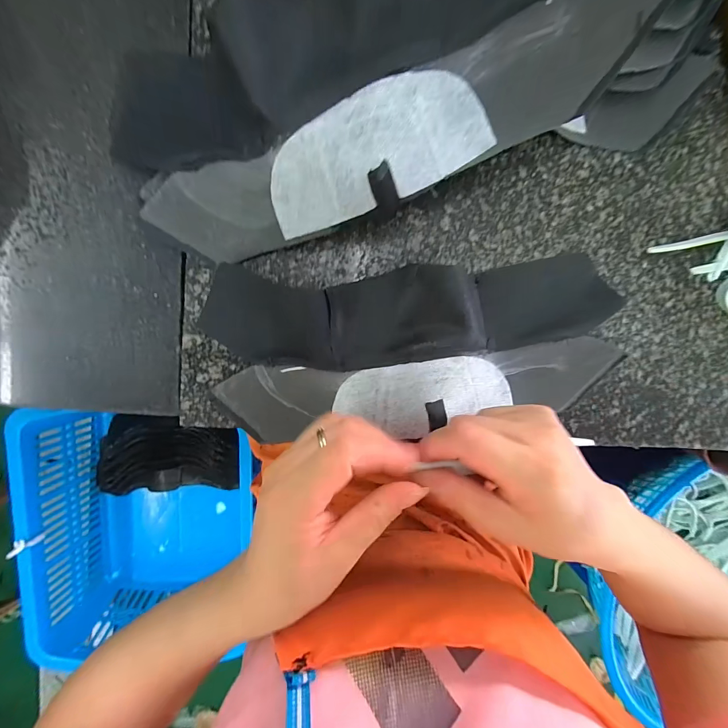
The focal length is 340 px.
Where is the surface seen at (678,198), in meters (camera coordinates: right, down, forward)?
(0.262, -0.138, 0.286)

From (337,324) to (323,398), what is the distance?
6.0 cm

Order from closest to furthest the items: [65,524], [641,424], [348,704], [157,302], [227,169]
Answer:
1. [348,704]
2. [227,169]
3. [157,302]
4. [641,424]
5. [65,524]

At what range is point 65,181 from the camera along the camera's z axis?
0.796 feet

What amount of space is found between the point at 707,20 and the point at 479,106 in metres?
0.190

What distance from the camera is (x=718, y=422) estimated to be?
0.313 m

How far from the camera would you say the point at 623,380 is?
0.302m

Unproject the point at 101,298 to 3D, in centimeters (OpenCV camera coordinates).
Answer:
(-19.6, -4.9, 25.7)

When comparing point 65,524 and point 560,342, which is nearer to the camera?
point 560,342

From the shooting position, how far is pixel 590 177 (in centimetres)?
27.8

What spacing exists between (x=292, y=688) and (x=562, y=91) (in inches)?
14.29

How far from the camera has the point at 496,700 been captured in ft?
0.573

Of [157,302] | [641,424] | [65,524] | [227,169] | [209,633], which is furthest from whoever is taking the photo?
[65,524]

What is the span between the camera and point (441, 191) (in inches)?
10.58

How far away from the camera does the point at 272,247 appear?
0.254m

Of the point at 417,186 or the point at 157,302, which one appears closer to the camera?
the point at 417,186

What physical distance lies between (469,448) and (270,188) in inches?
8.10

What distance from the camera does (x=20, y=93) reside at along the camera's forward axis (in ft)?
0.766

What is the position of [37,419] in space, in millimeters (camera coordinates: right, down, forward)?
(-580, 99, 612)

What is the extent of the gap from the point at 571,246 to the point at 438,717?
325 millimetres

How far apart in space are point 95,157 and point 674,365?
49.0 cm

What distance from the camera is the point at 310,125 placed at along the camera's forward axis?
0.199 meters
